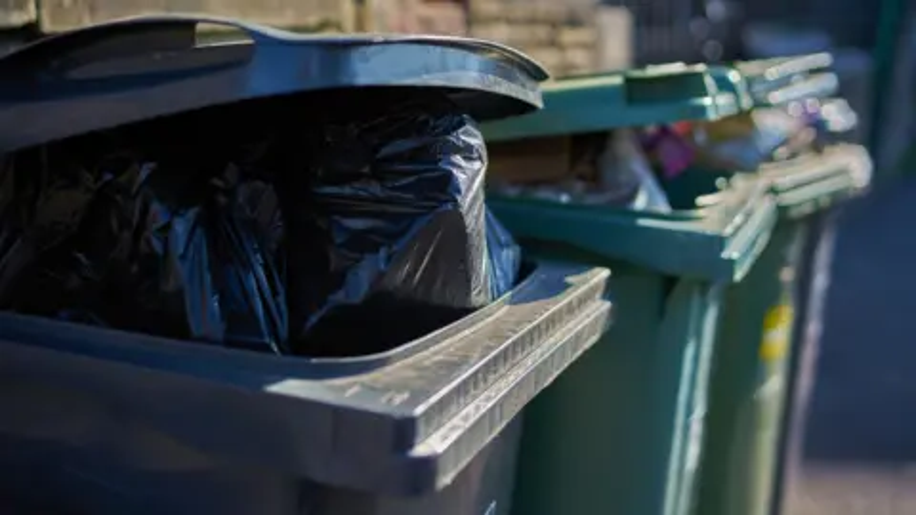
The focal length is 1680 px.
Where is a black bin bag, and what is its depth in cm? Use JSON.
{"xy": [390, 226], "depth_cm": 184.5}
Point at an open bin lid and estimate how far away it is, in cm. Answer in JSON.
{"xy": [626, 102], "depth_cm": 243.5}
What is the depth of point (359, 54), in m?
1.725
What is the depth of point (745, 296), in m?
2.683
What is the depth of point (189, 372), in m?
1.694
